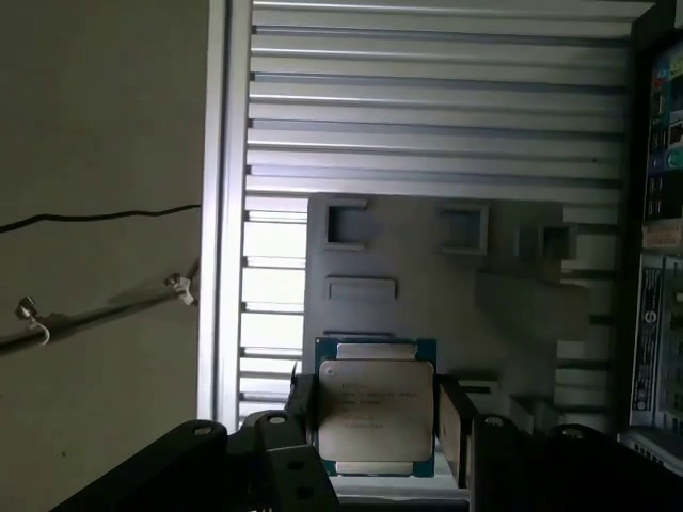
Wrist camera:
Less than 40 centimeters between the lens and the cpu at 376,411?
Yep
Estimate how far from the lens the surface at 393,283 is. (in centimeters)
34.8
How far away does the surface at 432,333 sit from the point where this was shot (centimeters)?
36.0
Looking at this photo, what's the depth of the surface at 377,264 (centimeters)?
35.7
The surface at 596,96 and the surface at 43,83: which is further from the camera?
surface at 43,83
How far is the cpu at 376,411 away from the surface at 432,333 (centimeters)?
21.4
